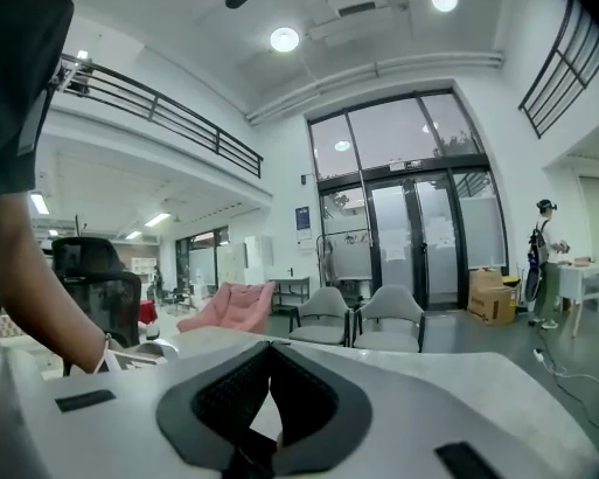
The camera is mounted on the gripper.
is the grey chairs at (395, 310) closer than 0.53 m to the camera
nope
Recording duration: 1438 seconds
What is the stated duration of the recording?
The stated duration of the recording is 1438 seconds.
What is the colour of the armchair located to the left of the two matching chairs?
Pink
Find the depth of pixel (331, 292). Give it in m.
1.64 m
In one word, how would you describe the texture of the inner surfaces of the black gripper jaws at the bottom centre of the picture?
Textured
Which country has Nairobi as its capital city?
Nairobi is the capital city of Kenya.
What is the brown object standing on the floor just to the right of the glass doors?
A cardboard box
